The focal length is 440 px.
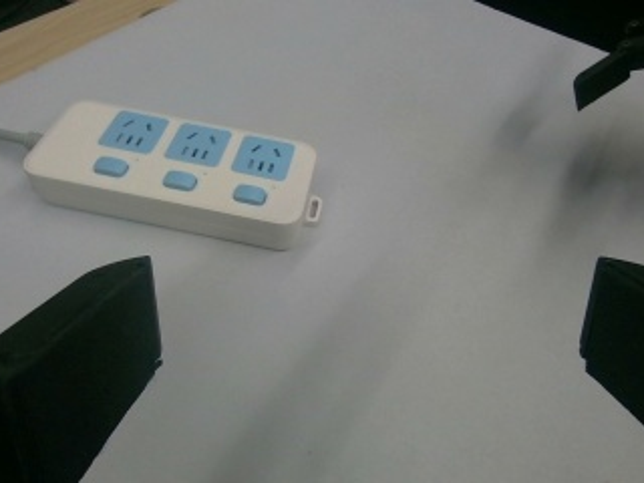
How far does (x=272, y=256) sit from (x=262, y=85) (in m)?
0.172

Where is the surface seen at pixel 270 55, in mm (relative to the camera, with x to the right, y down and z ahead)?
(-46, -168, 394)

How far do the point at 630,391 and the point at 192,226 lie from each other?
0.772 ft

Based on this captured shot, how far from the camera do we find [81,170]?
0.843 feet

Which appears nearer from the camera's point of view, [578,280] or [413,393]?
[413,393]

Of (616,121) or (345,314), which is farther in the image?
(616,121)

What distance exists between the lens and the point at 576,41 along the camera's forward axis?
0.521 m

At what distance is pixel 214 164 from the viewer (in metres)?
0.269

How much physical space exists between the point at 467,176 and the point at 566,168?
9.0cm

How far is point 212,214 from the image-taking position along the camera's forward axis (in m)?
0.253

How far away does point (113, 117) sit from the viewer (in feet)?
0.933

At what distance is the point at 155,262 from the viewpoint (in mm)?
260

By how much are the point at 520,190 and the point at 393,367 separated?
18.0 cm

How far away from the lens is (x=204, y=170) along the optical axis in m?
0.266

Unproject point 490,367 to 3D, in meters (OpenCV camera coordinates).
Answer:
(0.095, 0.071, 0.244)

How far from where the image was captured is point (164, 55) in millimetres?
377

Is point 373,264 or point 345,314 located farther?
point 373,264

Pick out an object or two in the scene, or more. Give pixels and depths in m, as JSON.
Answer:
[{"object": "white power strip", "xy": [172, 174], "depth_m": 0.259}]
